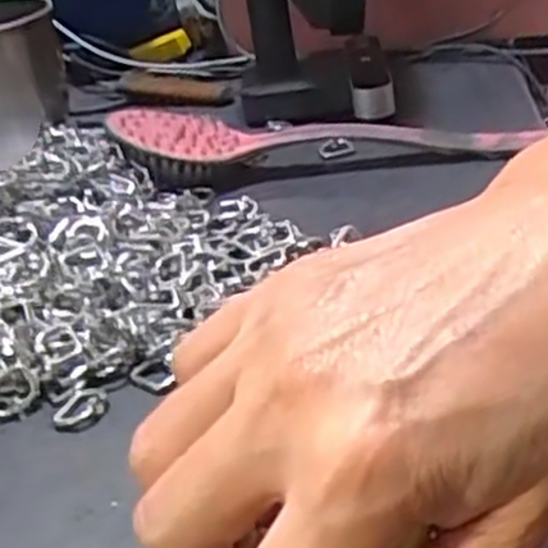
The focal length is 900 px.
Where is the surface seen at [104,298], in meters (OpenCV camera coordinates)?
(-0.075, 0.011, 0.414)

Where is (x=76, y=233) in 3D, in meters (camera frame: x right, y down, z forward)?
(-0.094, -0.019, 0.444)

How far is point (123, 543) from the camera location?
293 millimetres

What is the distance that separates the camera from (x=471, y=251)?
196 mm

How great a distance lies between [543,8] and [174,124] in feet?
1.203

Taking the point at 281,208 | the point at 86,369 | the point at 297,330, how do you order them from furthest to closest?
the point at 281,208, the point at 86,369, the point at 297,330

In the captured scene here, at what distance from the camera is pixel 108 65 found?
0.757 metres

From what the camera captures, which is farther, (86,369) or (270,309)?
(86,369)

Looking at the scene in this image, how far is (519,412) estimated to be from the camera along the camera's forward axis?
17.4 centimetres

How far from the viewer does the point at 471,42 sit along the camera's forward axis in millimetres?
722

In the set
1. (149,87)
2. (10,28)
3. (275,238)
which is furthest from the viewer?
(149,87)

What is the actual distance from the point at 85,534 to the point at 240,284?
0.149 metres

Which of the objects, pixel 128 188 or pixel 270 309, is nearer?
pixel 270 309

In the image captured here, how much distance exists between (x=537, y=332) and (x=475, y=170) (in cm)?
34.6

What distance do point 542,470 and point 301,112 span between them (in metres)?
0.472

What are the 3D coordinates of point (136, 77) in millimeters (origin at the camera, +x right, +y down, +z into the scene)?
(-111, -160, 746)

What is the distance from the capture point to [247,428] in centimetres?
19.1

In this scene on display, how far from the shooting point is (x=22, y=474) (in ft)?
1.108

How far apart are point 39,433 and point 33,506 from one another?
40mm

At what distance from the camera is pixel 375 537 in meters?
0.172

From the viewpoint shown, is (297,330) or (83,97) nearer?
(297,330)

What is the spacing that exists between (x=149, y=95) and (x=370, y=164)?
258 millimetres

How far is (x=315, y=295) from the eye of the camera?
202mm
